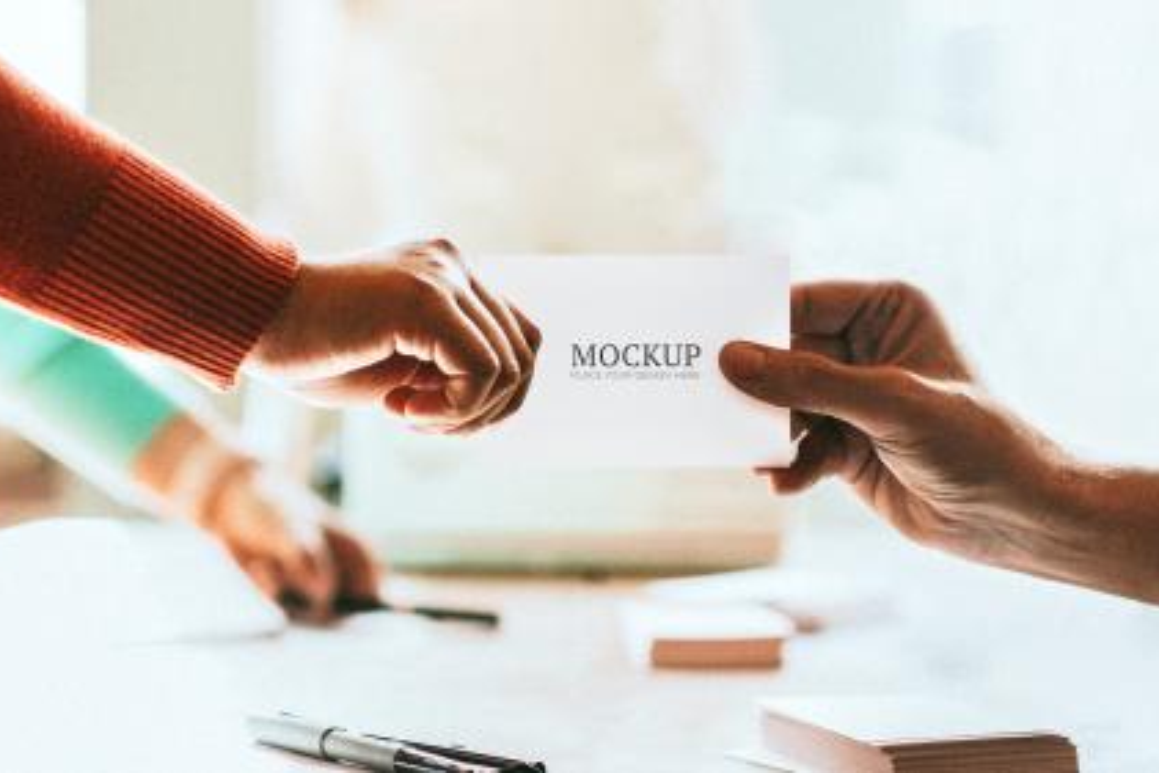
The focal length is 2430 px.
How far does the black pen seen at column 419, row 609 lie from the point of view of this shot (cm)? Round it. around 111 centimetres
